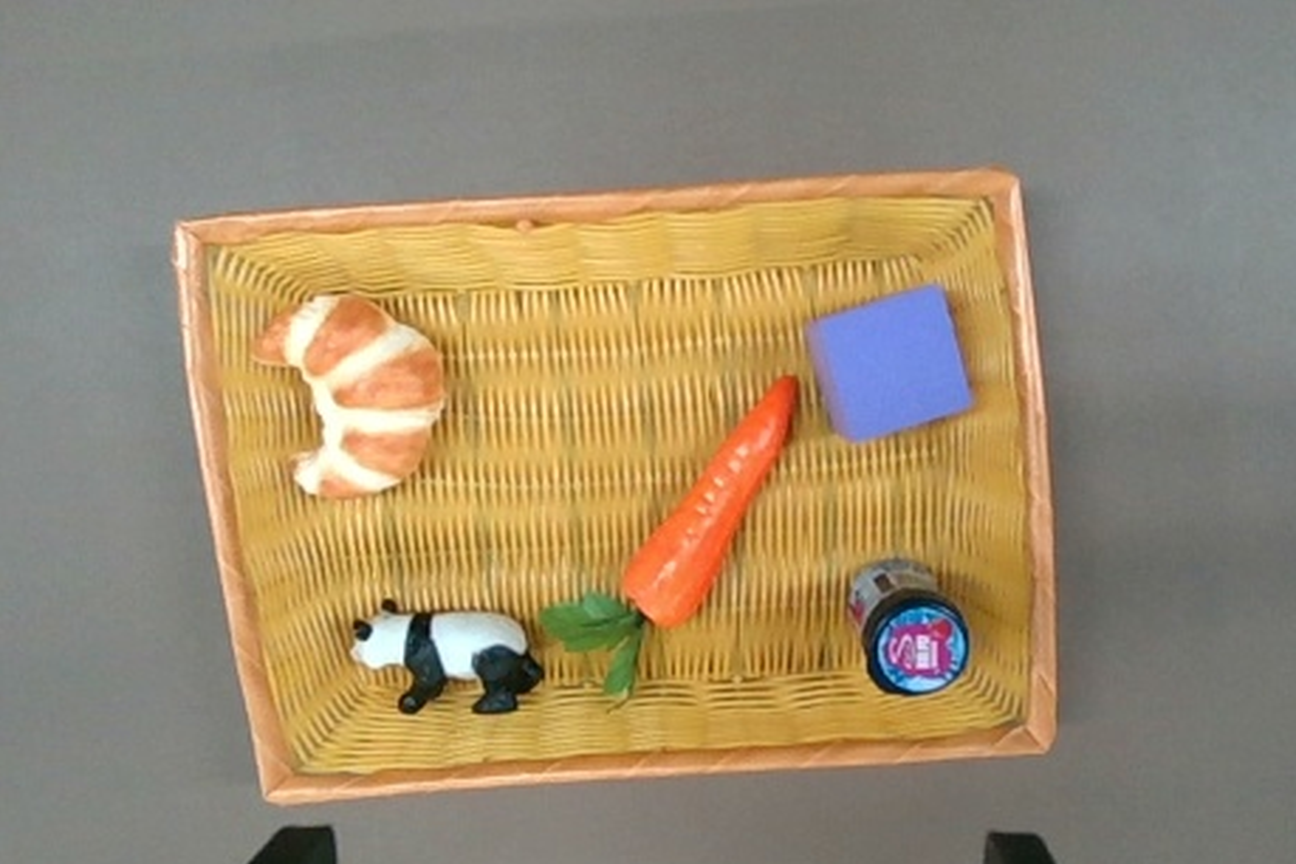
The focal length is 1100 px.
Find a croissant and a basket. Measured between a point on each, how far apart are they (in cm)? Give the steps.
Croissant: at (371, 371), depth ≈ 52.2 cm
Basket: at (611, 328), depth ≈ 56.9 cm
Gap across the image ≈ 11.3 cm
Depth gap = 56.9 - 52.2 = 4.7 cm
Distance = sqrt(gap across the image^2 + depth gap^2) = sqrt(11.3^2 + 4.7^2) = 12.2 cm
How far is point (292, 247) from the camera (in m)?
0.518
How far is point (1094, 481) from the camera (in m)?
0.587
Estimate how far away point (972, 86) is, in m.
0.559
